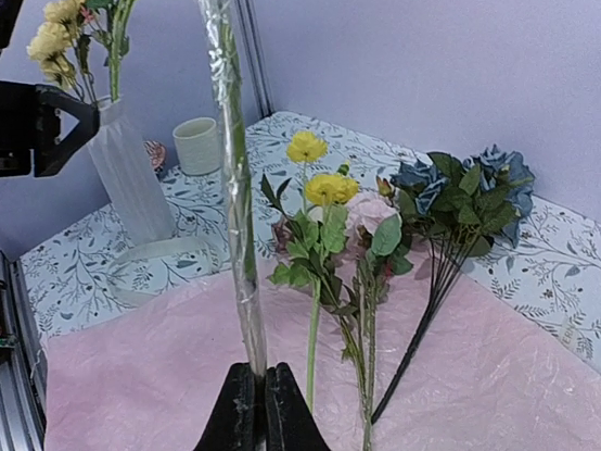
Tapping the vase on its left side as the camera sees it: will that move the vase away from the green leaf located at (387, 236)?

no

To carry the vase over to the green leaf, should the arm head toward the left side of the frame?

no

